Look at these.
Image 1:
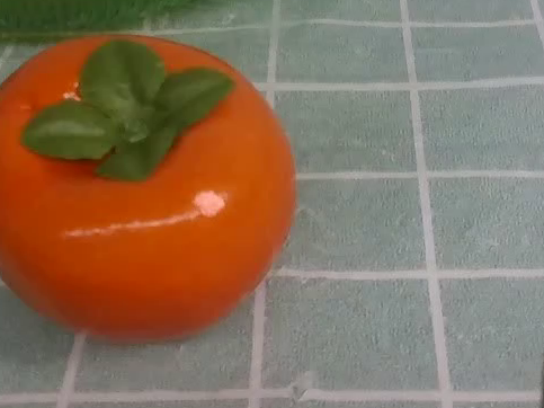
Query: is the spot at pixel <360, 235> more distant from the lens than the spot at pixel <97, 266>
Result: yes
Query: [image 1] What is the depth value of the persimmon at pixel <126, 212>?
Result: The persimmon at pixel <126, 212> lies at roughly 24.0 cm from the camera.
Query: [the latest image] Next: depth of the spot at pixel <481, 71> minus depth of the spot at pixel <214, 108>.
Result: The range offset of the spot at pixel <481, 71> beyond the spot at pixel <214, 108> is 9.4 cm.
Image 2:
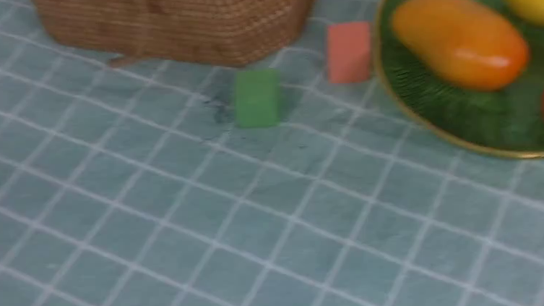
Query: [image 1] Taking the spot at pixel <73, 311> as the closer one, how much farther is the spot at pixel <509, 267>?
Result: The spot at pixel <509, 267> sits deeper in the scene than the spot at pixel <73, 311>, by 3.9 cm.
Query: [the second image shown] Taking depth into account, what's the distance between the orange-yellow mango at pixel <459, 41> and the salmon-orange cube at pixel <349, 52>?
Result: The 3D distance between the orange-yellow mango at pixel <459, 41> and the salmon-orange cube at pixel <349, 52> comes to 9.3 cm.
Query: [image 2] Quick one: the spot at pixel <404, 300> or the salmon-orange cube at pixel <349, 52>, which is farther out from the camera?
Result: Comparing the salmon-orange cube at pixel <349, 52> with the spot at pixel <404, 300>, the object at greater depth is the salmon-orange cube at pixel <349, 52>.
